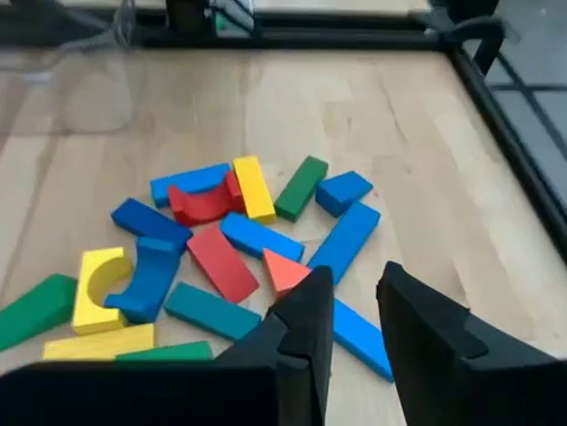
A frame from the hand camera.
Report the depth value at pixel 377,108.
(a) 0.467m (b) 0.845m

a

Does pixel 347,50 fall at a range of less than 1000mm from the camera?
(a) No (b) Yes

b

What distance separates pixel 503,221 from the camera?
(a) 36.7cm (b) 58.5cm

a

